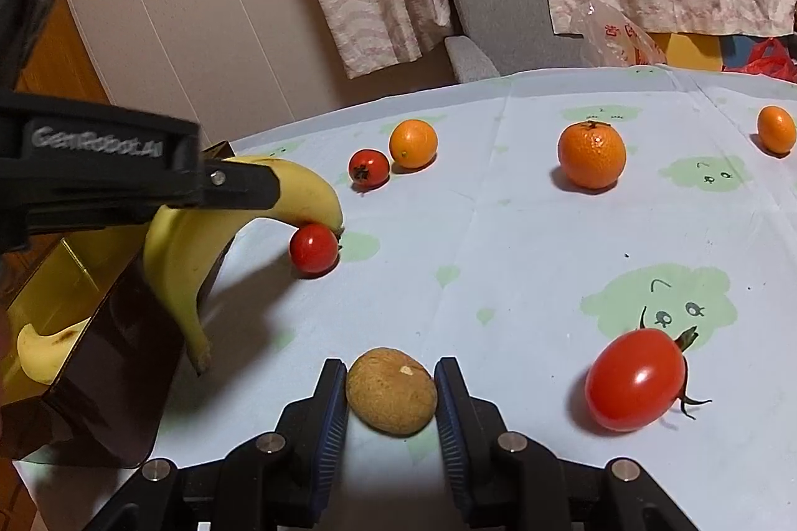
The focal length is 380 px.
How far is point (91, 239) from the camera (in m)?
0.355
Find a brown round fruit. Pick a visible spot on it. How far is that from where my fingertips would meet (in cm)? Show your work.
Where the fingertips would meet: pixel (392, 373), depth ≈ 12.9 cm
Brown round fruit: pixel (389, 391), depth ≈ 11.0 cm
Ahead = object depth - fingertip depth = 11.0 - 12.9 = -1.9 cm
Right of the fingertips ≈ -0.1 cm
Down from the fingertips ≈ 0.0 cm
Straight-line distance = sqrt(ahead^2 + right^2 + down^2) = sqrt((-1.9)^2 + (-0.1)^2 + 0.0^2) = 1.9 cm
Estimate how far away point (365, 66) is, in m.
0.991
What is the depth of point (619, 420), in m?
0.082
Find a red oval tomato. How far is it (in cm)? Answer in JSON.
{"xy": [634, 379], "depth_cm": 8.1}
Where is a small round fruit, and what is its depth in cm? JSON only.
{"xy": [589, 149], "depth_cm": 17.3}
